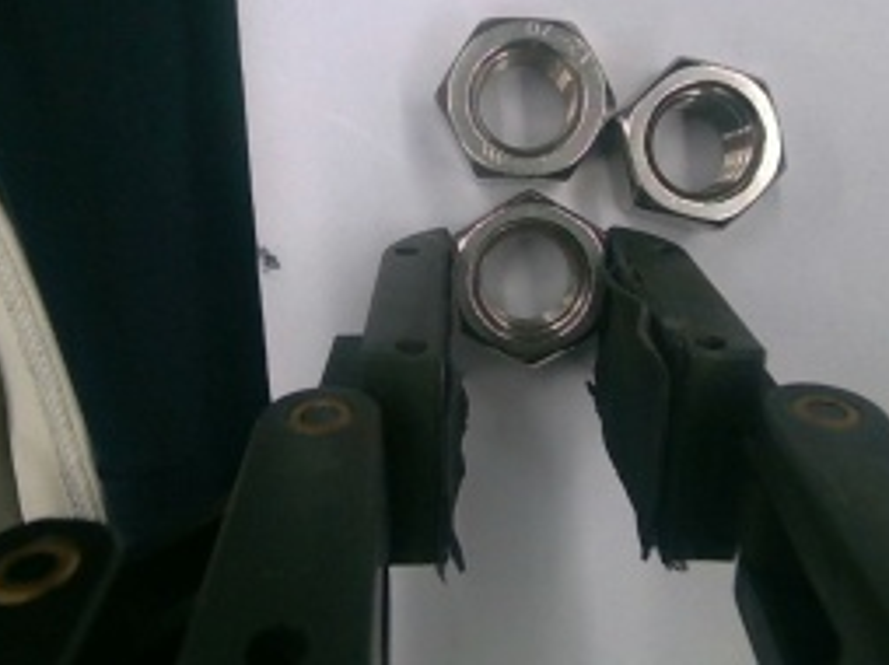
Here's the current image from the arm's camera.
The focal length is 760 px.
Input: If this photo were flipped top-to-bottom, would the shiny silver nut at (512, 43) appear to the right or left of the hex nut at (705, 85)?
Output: left
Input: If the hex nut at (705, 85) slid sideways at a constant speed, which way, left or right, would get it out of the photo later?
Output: left
